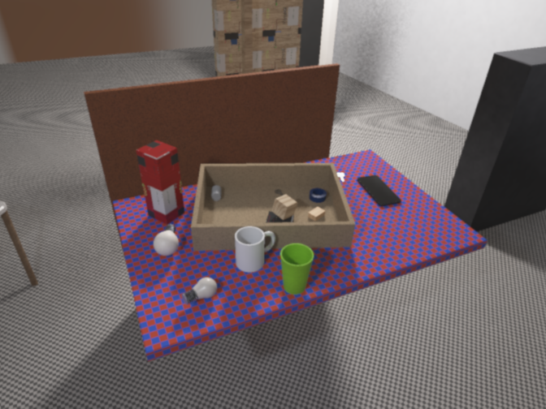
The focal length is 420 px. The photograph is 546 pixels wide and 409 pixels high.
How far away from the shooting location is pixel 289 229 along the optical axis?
102.3 centimetres

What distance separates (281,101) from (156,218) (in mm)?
706

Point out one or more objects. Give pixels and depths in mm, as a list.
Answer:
- bulb (166, 241): 993 mm
- phone (379, 190): 1275 mm
- cup (293, 272): 884 mm
- mug (251, 253): 955 mm

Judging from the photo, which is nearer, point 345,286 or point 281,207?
point 345,286

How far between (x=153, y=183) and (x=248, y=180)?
0.309m

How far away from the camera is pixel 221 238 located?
1.026 metres

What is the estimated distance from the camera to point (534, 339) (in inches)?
70.51

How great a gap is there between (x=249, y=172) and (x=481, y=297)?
139.6cm

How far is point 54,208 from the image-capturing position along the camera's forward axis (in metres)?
2.468

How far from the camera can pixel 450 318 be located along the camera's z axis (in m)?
1.873

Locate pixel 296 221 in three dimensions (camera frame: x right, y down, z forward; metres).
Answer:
(0.063, 0.046, 1.148)

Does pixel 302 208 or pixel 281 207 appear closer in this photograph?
pixel 281 207

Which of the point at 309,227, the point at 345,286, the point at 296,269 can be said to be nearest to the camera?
the point at 296,269

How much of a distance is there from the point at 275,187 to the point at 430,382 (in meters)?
1.015

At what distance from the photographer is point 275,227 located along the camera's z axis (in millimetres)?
1018

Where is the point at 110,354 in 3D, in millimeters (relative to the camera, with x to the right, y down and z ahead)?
(-652, 603, 1686)

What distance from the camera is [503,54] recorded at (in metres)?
1.920

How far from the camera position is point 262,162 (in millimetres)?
1699
